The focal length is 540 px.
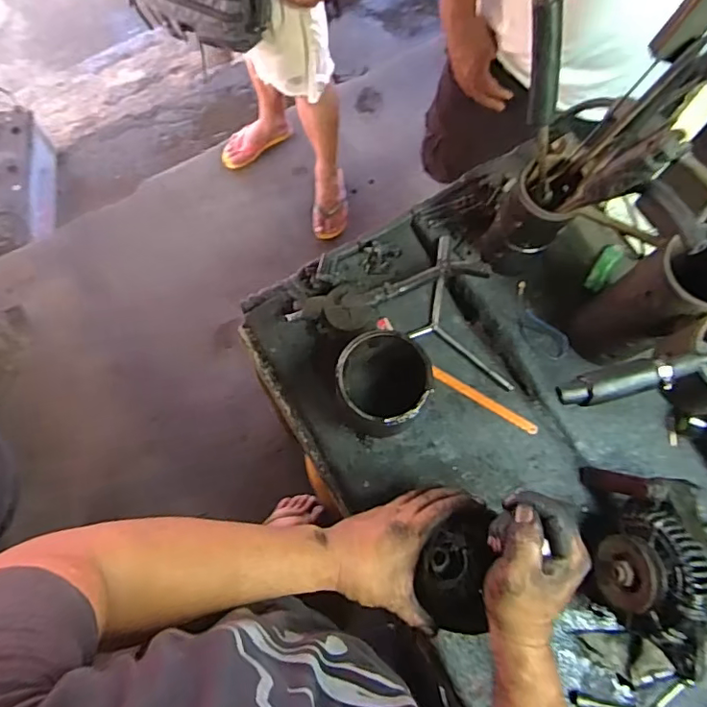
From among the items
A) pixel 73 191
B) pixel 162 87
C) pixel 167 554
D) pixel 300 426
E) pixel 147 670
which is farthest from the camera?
pixel 162 87

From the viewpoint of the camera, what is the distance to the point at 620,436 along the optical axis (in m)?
0.715

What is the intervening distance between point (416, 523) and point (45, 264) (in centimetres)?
159.3

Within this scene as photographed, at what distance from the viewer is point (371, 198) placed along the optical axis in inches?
68.28

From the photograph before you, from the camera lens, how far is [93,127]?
2227 mm

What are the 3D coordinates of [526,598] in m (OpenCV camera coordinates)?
(0.139, 0.197, 0.436)

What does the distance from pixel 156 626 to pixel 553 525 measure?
326 mm

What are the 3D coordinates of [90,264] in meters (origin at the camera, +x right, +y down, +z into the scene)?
(-0.816, -0.276, 1.689)

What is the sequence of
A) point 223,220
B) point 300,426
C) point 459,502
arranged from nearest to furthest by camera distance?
point 459,502 < point 300,426 < point 223,220

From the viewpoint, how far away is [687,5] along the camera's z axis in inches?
17.84

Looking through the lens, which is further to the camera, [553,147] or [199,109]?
[199,109]

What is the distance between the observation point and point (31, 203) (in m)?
1.769

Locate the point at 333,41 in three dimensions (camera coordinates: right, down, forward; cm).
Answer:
(-8.2, -130.0, 226.8)

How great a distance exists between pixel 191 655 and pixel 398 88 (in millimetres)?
1848

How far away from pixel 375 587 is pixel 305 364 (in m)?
0.320

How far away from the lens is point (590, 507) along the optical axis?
0.687m

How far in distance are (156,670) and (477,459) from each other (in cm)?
52.5

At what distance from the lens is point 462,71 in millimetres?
940

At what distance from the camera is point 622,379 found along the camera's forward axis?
47.5 centimetres

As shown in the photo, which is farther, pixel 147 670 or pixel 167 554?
pixel 167 554

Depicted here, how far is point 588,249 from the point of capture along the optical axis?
76.1 centimetres

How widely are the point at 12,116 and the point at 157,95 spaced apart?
590 mm

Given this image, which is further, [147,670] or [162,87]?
[162,87]
